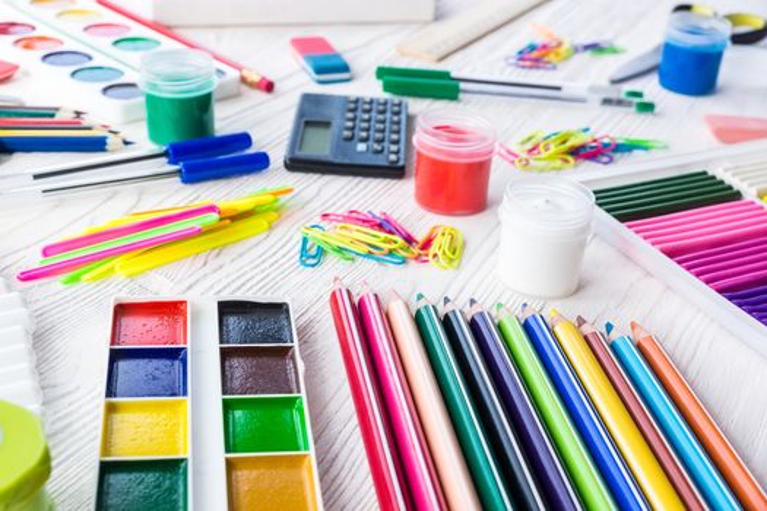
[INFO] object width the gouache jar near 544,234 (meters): 0.033
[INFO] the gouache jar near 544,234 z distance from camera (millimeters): 537
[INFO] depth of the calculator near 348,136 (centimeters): 64.0
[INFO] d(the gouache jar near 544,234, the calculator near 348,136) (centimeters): 13.5
